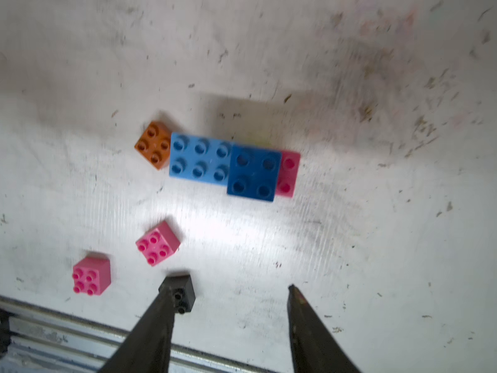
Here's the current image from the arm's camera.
With only leftward moves allowed in the camera's view, which of the pink brick @ column 290, row 174 or the long light blue brick @ column 199, row 158 should be moved to close the gap between them?
The pink brick
If the long light blue brick @ column 199, row 158 and the pink brick @ column 290, row 174 are sorted by x with reverse=False, which ends up last, the long light blue brick @ column 199, row 158 or the pink brick @ column 290, row 174?
The pink brick
